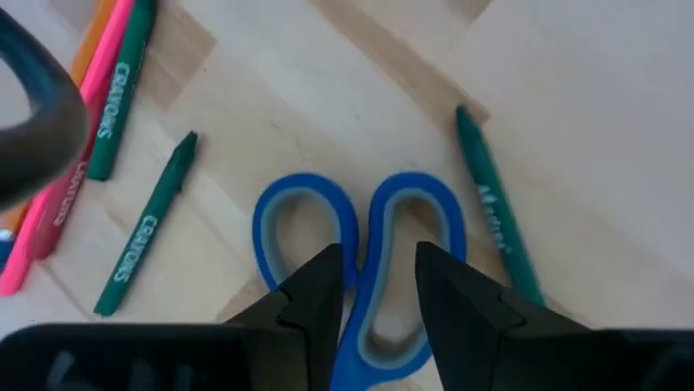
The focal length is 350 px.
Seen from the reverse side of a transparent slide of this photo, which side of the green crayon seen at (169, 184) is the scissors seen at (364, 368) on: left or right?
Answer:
left
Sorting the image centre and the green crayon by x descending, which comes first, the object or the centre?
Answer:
the centre
